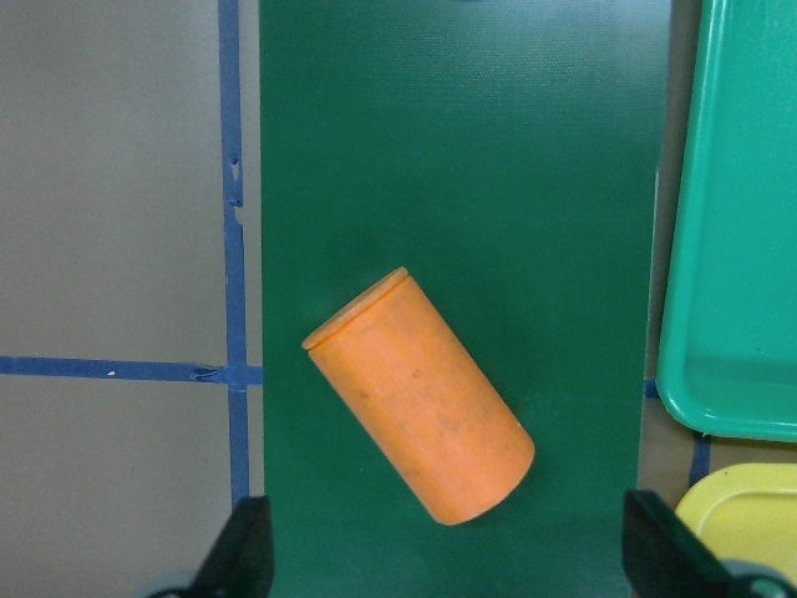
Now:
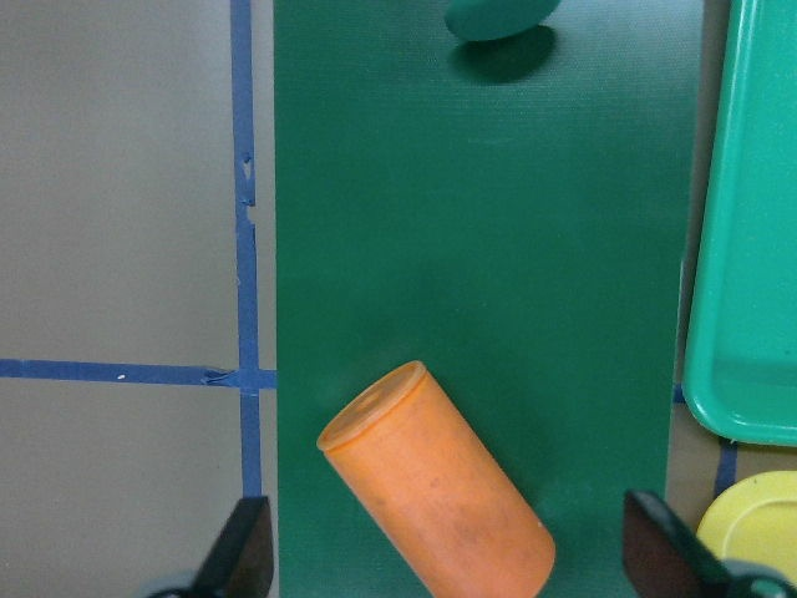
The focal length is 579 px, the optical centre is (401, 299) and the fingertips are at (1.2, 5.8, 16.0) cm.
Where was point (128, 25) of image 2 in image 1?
[119, 29]
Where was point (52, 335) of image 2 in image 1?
[43, 332]
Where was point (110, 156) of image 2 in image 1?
[100, 157]
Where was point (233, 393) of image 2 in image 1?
[221, 389]
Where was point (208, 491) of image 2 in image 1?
[197, 485]
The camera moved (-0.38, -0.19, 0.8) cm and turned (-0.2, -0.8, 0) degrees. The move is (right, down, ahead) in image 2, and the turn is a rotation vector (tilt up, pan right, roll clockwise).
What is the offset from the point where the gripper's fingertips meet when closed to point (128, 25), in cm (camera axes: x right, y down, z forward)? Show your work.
Same point in image 1: (119, 29)
Lens distortion: small
With the camera's turn undone = (119, 29) rotated by (0.2, 0.8, 0) degrees = (128, 28)
Disparity in y = 28 - 25 = 3 px, too small to triangulate
Estimated depth ≈ 27.9 cm
Right of the camera = (x - centre x) × depth / focal length = (128 - 401) × 27.9 / 579 = -13.2 cm
Down from the camera = (y - centre y) × depth / focal length = (25 - 299) × 27.9 / 579 = -13.2 cm
Offset = (right, down, depth) - fingertips = (-13.2, -13.2, 27.9) - (1.2, 5.8, 16.0) = (-14.4, -19.0, 11.9) cm
Between the fingers? no
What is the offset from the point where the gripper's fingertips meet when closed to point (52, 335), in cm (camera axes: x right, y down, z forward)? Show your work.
Same point in image 1: (43, 332)
Lens distortion: small
With the camera's turn undone = (43, 332) rotated by (0.2, 0.8, 0) degrees = (54, 330)
Disparity in y = 330 - 335 = -5 px, too small to triangulate
Estimated depth ≈ 30.1 cm
Right of the camera = (x - centre x) × depth / focal length = (52 - 401) × 30.1 / 579 = -18.1 cm
Down from the camera = (y - centre y) × depth / focal length = (335 - 299) × 30.1 / 579 = 1.9 cm
Offset = (right, down, depth) - fingertips = (-18.1, 1.9, 30.1) - (1.2, 5.8, 16.0) = (-19.3, -3.9, 14.1) cm
Between the fingers? no
